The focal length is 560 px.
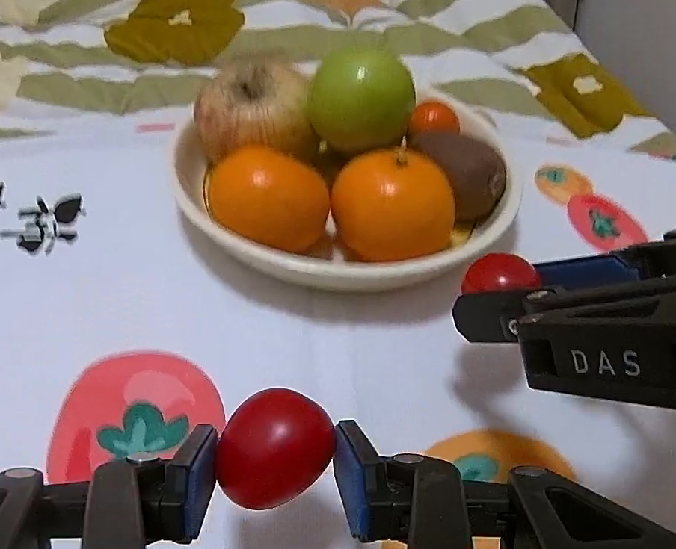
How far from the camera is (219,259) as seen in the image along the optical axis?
0.948ft

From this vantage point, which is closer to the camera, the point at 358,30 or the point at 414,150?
the point at 414,150

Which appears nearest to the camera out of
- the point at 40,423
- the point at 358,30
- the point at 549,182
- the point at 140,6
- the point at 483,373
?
the point at 40,423

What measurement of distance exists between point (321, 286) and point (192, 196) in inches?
3.40

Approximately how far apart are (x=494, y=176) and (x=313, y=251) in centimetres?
10.6

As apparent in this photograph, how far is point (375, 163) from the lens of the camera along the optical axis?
0.265 metres

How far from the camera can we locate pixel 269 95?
286 millimetres

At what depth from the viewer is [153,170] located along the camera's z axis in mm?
341

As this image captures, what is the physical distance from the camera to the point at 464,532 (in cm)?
7.8

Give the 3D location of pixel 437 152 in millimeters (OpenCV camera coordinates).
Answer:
(55, -67, 297)

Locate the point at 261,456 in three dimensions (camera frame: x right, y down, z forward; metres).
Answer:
(-0.019, 0.045, 0.133)

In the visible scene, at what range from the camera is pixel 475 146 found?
0.298 metres

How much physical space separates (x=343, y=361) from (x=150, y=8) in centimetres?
92.9

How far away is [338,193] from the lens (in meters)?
0.268

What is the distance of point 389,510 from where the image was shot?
0.102 metres

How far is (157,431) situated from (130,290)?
0.273 feet

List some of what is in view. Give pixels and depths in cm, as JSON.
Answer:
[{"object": "reddish apple", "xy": [252, 107], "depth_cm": 28.2}, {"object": "red cherry tomato", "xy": [276, 448], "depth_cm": 13.4}, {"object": "green apple", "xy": [360, 99], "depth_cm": 26.1}, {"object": "floral quilt", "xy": [166, 17], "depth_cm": 89.7}, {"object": "cream bowl", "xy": [425, 270], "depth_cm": 24.6}, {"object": "kiwi", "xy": [461, 174], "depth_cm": 28.7}]

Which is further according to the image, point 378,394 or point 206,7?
point 206,7
